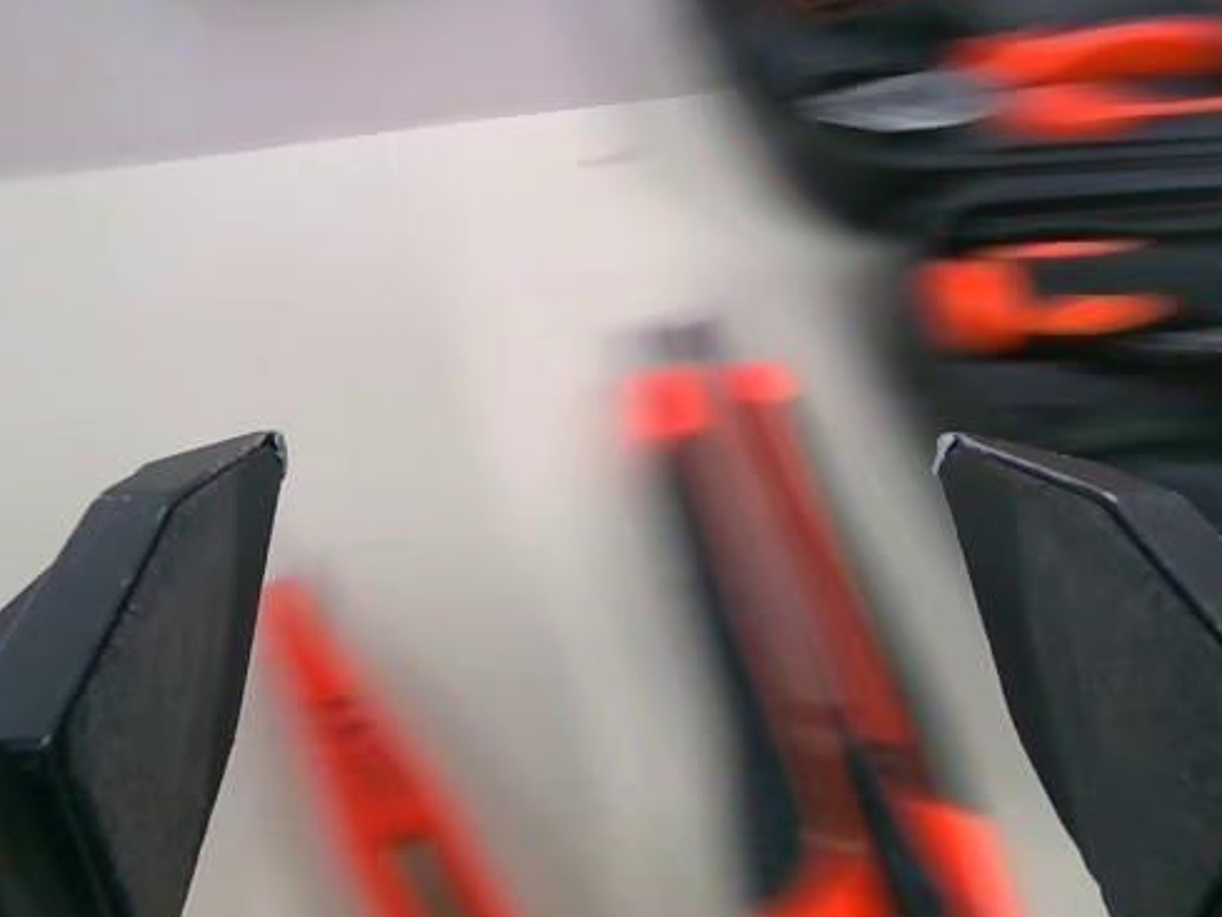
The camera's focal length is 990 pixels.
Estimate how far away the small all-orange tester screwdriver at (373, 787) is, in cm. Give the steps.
Actual size ≈ 1.6 cm
Opposite edges: (322, 815), (421, 763)
Apparent size = sqrt((421 - 322)^2 + (815 - 763)^2) = 112 px
Depth = focal length * actual size / apparent size = 990 * 1.6 / 112 = 14.1 cm
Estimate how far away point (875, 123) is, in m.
0.241
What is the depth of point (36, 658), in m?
0.063
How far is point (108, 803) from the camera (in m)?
0.064
